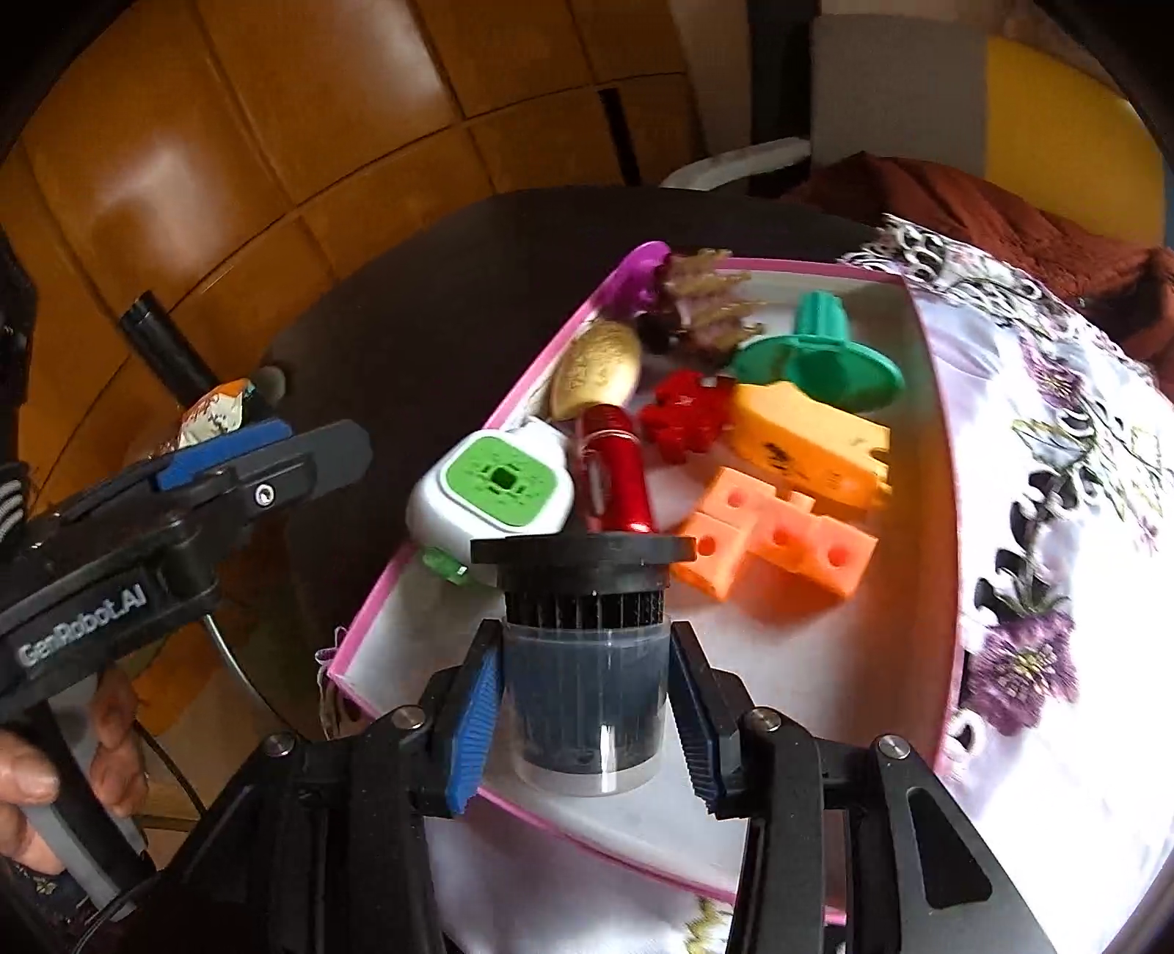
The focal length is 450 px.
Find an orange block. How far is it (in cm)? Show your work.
Pixel: (715, 568)
Edge pixels: (699, 589), (718, 519)
Size in pixels = √((718 − 699)² + (589 − 519)²) = 73 px
True size ≈ 2.3 cm
Distance from the camera = focal length × true size ÷ size in pixels = 450 × 2.3 ÷ 73 = 14.2 cm
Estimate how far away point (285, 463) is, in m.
0.094
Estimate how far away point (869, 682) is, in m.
0.115
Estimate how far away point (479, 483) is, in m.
0.149
